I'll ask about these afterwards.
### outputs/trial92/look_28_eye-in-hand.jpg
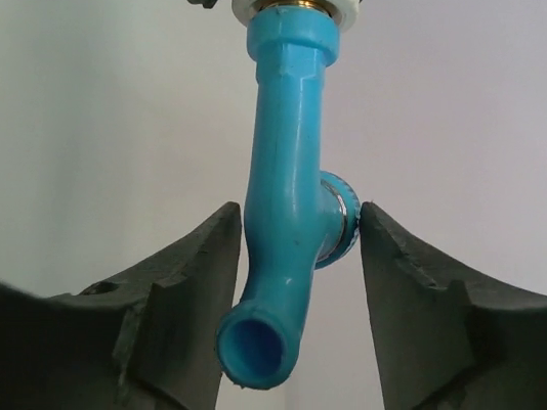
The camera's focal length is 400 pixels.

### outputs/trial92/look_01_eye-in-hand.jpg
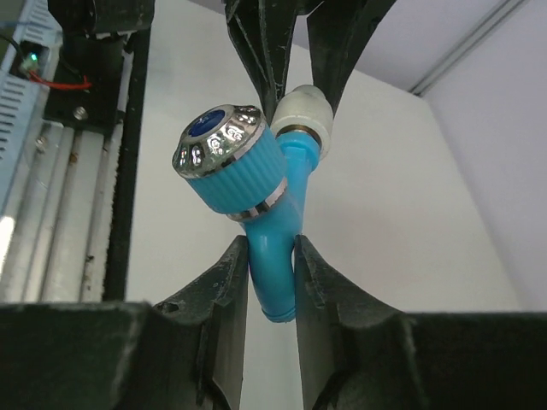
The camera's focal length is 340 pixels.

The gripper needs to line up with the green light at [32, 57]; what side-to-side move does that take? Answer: 0.283 metres left.
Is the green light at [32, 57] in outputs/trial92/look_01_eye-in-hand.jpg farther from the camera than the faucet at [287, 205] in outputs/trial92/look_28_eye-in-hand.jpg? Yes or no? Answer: Yes.
